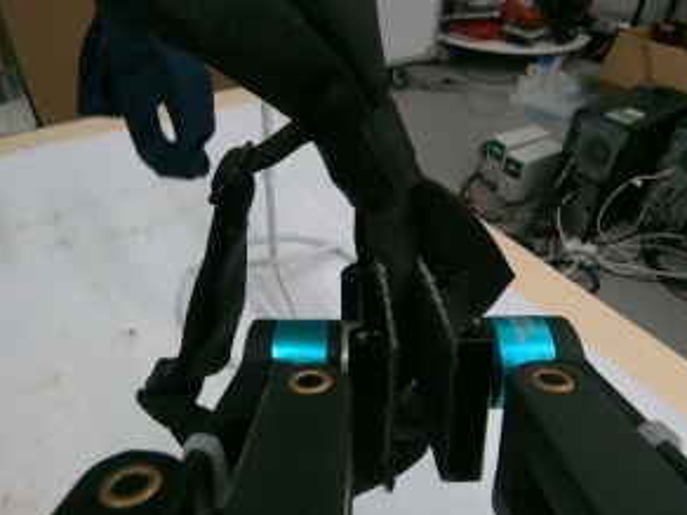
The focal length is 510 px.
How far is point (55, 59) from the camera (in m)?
1.442
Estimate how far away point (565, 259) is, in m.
1.451
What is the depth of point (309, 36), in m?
0.084
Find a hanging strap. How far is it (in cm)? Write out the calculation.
Location: (147, 81)
Endpoints: (81, 53), (211, 138)
Apparent size = √((211 − 81)² + (138 − 53)²) = 155 px
Real size ≈ 7.6 cm
Distance from the camera = focal length × real size ÷ apparent size = 510 × 7.6 ÷ 155 = 25.0 cm
